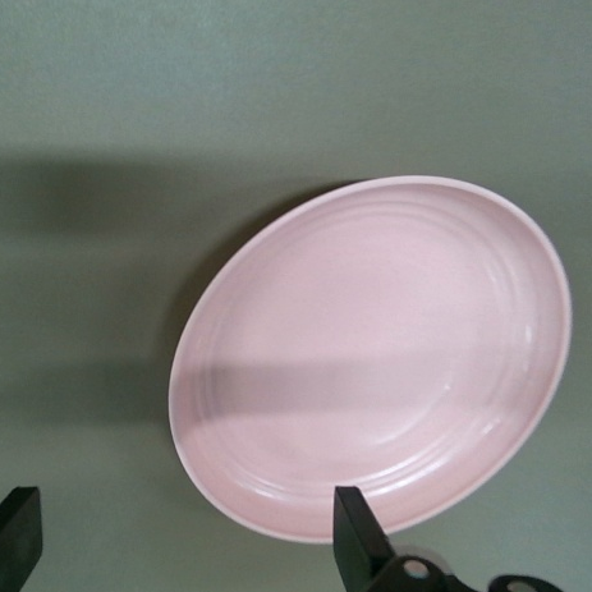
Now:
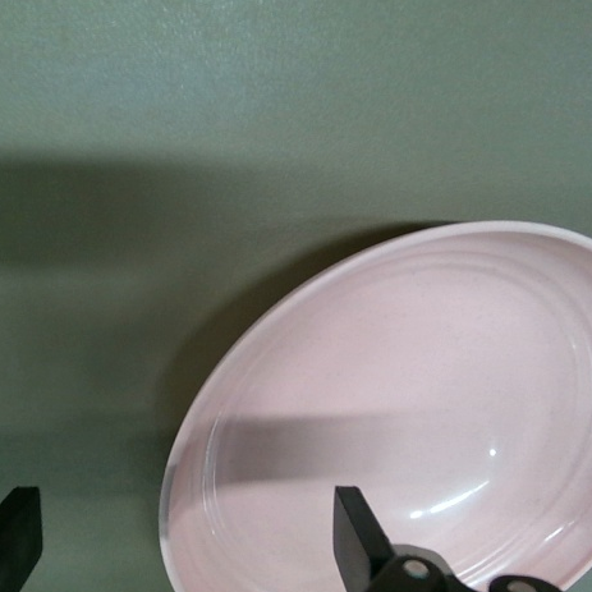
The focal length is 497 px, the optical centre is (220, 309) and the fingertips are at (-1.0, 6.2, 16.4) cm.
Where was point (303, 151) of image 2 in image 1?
[268, 129]
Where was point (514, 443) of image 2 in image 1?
[454, 356]
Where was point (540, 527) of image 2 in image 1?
[480, 419]
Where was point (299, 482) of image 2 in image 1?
[281, 413]
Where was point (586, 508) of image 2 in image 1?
[515, 398]
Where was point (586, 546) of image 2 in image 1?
[514, 431]
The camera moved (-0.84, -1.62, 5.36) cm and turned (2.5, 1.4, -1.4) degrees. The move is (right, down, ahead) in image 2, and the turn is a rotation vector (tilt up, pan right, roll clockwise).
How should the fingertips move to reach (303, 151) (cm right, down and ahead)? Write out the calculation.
In image 1: (268, 129)
Lens distortion: small
Without the rotation = (268, 129) rotated by (-2.5, -1.4, 1.4) degrees = (259, 155)
Disparity in x = 259 − 303 = -44 px
Pixels from centre = 259 − 220 = 39 px
Depth = (focal length × move right − pixels from centre × move ahead) ÷ disparity = (497 × (-0.84) − 39 × 5.36) ÷ (-44) = (-417.48 − 209.04) ÷ (-44) = -626.52 ÷ (-44) = 14.2 cm
Right of the camera = (x − centre x) × depth ÷ focal length = (303 − 220) × 14.2 ÷ 497 = 2.4 cm
Down from the camera = (y − centre y) × depth ÷ focal length = (151 − 309) × 14.2 ÷ 497 = -4.5 cm
From the fingertips = (right, down, depth) − fingertips = (2.4, -4.5, 14.2) − (-1.0, 6.2, 16.4) = (3.4, -10.7, -2.2) cm
Between the fingers? no
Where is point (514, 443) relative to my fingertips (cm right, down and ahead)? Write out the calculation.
In image 1: (454, 356)
Lens distortion: small
Without the rotation = (454, 356) rotated by (-2.5, -1.4, 1.4) degrees = (439, 383)
Disparity in x = 439 − 514 = -75 px
Pixels from centre = 439 − 220 = 219 px
Depth = (focal length × move right − pixels from centre × move ahead) ÷ disparity = (497 × (-0.84) − 219 × 5.36) ÷ (-75) = (-417.48 − 1173.84) ÷ (-75) = -1591.32 ÷ (-75) = 21.2 cm
Right of the camera ≈ 12.7 cm
Down from the camera ≈ 5.7 cm
From the fingertips = (right, down, depth) − fingertips = (12.7, 5.7, 21.2) − (-1.0, 6.2, 16.4) = (13.7, -0.5, 4.8) cm
Between the fingers? no
